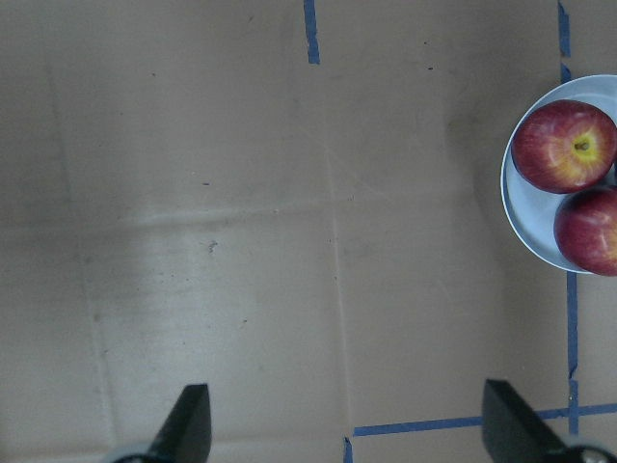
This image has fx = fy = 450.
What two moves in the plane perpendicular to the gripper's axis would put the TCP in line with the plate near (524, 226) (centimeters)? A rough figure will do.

right: 19, up: 4

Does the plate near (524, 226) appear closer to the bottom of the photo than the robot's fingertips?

no

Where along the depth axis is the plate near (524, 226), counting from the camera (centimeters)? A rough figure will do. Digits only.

42

